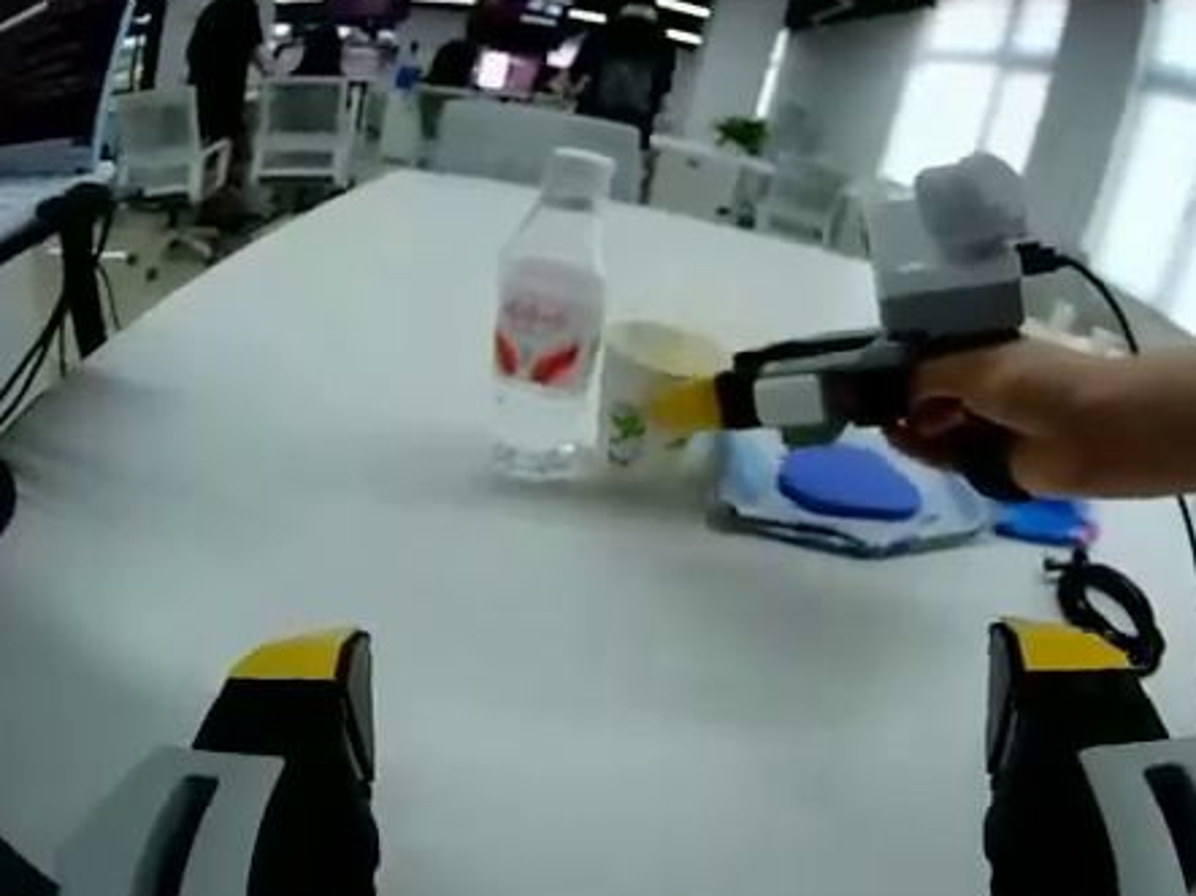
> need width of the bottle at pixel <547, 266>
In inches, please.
about 2.0 inches
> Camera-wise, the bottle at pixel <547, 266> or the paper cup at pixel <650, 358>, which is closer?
the bottle
